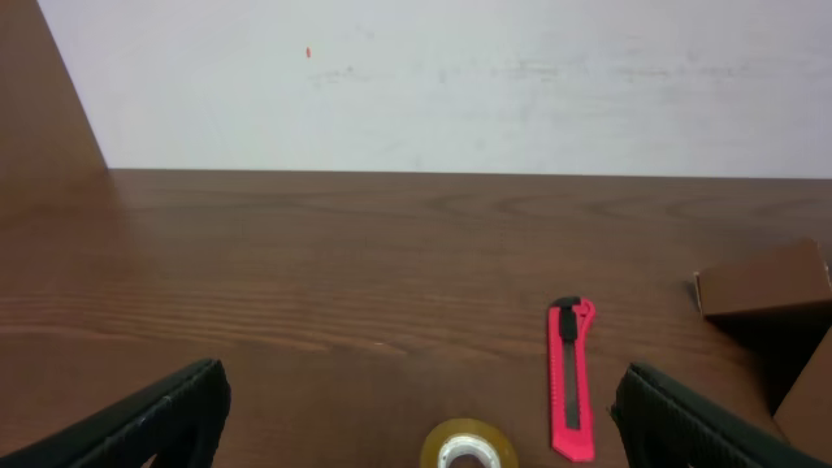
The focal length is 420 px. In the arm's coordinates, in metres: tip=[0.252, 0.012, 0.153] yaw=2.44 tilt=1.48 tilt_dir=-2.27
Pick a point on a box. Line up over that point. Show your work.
Box: pixel (763, 294)
Spot straight below the gripper: below the image
Gap right in the image ~ 0.230 m
Gap up in the image ~ 0.156 m
Image right, in the arm's axes = (cos(yaw), sin(yaw)) = (cos(2.44), sin(2.44)) = (-0.764, 0.645)
Image up, in the arm's axes = (-sin(yaw), cos(yaw)) = (-0.645, -0.764)
Move = gap right * image right + gap up * image up = 0.230 * (-0.764, 0.645) + 0.156 * (-0.645, -0.764) = (-0.276, 0.029) m
Goal = tip + move = (0.252, 0.012) + (-0.276, 0.029) = (-0.024, 0.041) m
Length of the move = sqrt((-0.276)**2 + 0.029**2) = 0.278 m
Lined up to begin with (within 0.02 m)? 0.278 >= 0.02, so no
